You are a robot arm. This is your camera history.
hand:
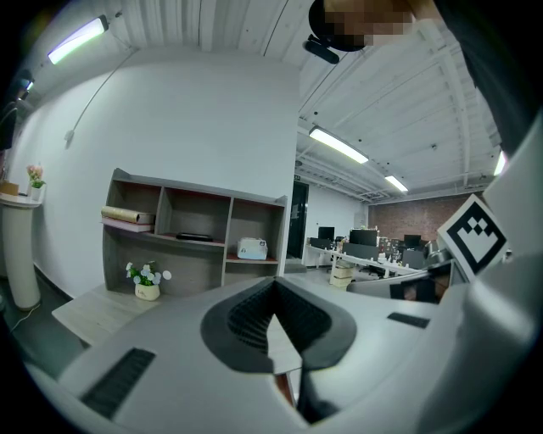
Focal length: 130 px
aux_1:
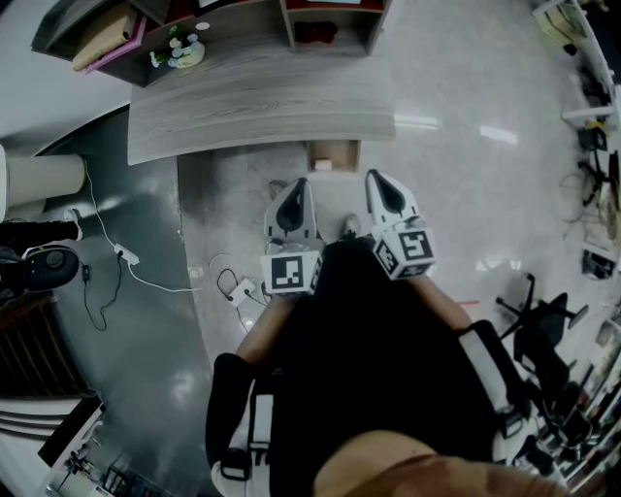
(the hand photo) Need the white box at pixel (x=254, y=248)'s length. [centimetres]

Estimated 13.7 cm.

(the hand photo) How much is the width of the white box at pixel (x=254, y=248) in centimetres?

That'd be about 9.7 cm.

